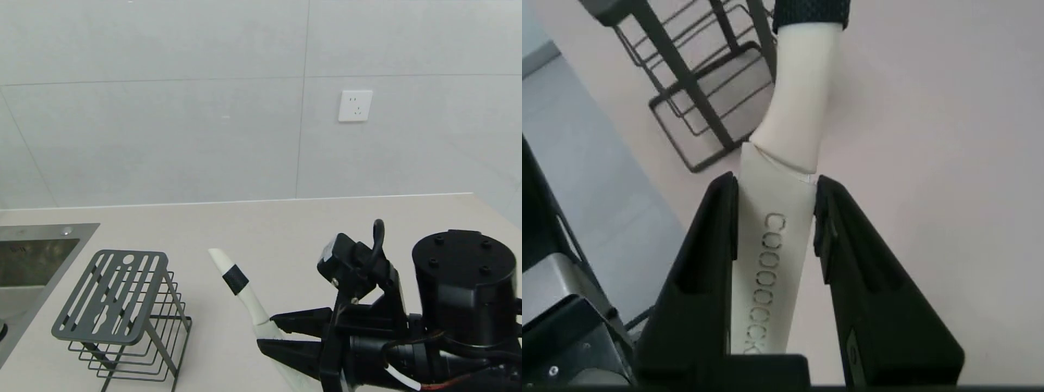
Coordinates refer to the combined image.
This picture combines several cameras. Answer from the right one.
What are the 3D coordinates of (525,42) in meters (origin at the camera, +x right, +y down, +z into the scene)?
(-1.069, -0.637, 1.382)

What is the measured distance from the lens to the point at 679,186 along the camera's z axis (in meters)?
0.387

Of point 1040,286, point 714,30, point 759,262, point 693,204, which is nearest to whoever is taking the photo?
point 759,262

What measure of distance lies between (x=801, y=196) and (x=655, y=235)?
117.2 cm

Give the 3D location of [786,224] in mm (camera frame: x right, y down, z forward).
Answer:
(1, 10, 120)

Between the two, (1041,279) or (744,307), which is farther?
(1041,279)

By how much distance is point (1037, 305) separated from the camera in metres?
0.283

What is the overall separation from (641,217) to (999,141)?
114.4 centimetres

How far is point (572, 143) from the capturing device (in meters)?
1.418

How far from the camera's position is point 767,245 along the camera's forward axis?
0.123 m

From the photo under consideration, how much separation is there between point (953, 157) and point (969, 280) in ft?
0.364

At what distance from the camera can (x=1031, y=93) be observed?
13.70 inches

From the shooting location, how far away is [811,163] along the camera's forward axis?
11.4 cm

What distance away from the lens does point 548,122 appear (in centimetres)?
148.5

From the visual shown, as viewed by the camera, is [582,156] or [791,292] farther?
[582,156]

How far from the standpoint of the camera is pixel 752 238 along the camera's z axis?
0.121 metres

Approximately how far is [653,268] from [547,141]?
808mm

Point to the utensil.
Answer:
(797, 98)

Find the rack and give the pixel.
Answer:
[687, 66]
